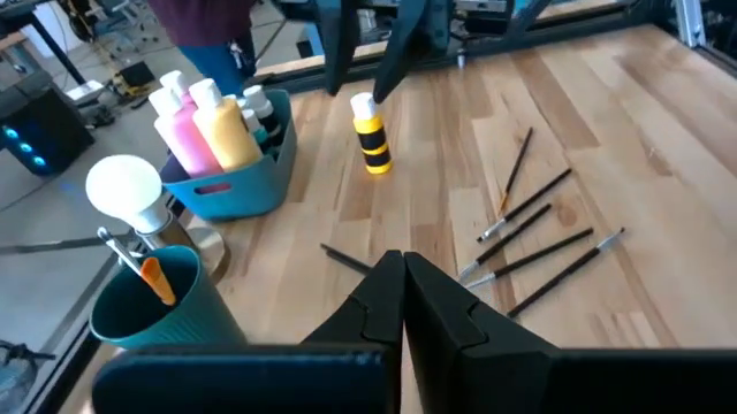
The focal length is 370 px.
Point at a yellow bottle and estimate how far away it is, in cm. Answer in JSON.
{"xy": [219, 119], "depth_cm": 39.3}
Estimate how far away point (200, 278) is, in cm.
26.5
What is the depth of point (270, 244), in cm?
42.8
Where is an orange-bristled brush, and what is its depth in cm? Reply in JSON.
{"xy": [152, 274], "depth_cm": 20.0}
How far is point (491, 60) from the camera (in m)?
0.641
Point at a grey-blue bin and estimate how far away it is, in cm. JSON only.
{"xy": [255, 184], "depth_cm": 43.3}
